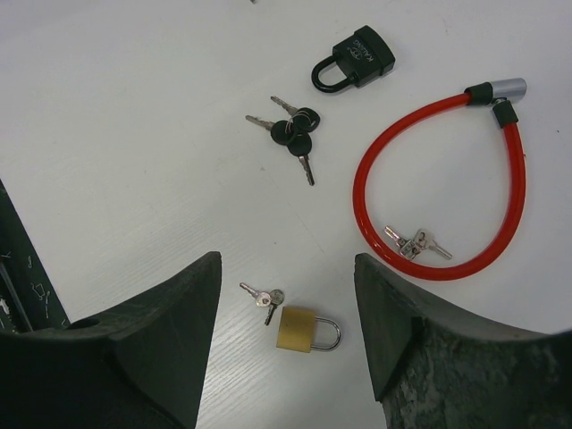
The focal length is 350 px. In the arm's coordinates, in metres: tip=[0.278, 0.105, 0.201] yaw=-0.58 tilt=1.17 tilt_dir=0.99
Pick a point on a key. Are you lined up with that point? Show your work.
Key: pixel (305, 118)
Going straight down, the gripper lands at: (288, 297)
Offset right in the picture ~ 0.017 m
Offset up in the picture ~ 0.186 m
Picture right, in the arm's axes = (cos(yaw), sin(yaw)) = (cos(-0.58), sin(-0.58)) = (0.836, -0.548)
Picture up, in the arm's axes = (-sin(yaw), cos(yaw)) = (0.548, 0.836)
Move = offset right * picture right + offset up * picture up = 0.017 * (0.836, -0.548) + 0.186 * (0.548, 0.836) = (0.116, 0.146) m
Target = tip + move = (0.278, 0.105) + (0.116, 0.146) = (0.394, 0.251) m
Distance to move = sqrt(0.116**2 + 0.146**2) = 0.186 m
Lined up (within 0.02 m)? 0.186 >= 0.02, so no
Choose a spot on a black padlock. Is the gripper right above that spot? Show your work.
Black padlock: pixel (364, 57)
Going straight down, the gripper lands at: (288, 297)
Offset right in the picture ~ 0.082 m
Offset up in the picture ~ 0.251 m
Picture right, in the arm's axes = (cos(yaw), sin(yaw)) = (cos(-0.58), sin(-0.58)) = (0.836, -0.548)
Picture up, in the arm's axes = (-sin(yaw), cos(yaw)) = (0.548, 0.836)
Move = offset right * picture right + offset up * picture up = 0.082 * (0.836, -0.548) + 0.251 * (0.548, 0.836) = (0.206, 0.165) m
Target = tip + move = (0.278, 0.105) + (0.206, 0.165) = (0.484, 0.270) m
Distance to move = sqrt(0.206**2 + 0.165**2) = 0.264 m
Lined up (within 0.02 m)? 0.264 >= 0.02, so no
